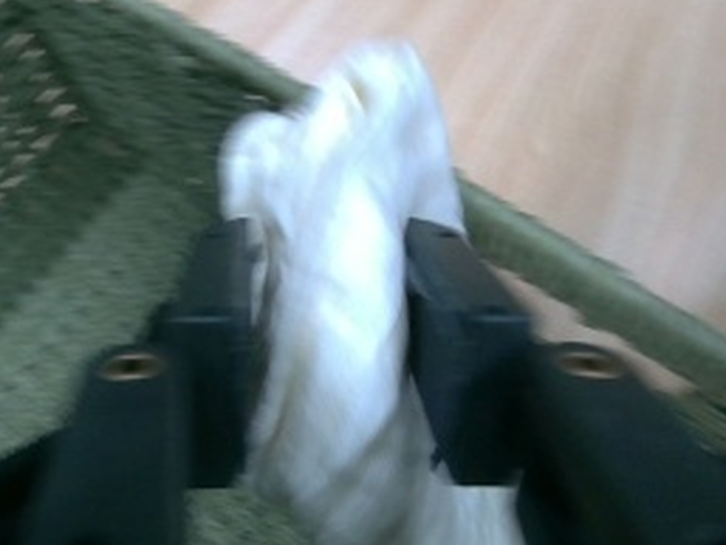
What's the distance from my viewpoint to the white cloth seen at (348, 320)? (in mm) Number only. 92
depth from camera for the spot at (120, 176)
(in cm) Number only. 25.0
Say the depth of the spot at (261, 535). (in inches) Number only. 8.1
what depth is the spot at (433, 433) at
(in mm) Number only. 88
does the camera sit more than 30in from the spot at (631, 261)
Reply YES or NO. NO.
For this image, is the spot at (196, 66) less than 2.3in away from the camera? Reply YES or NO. NO.
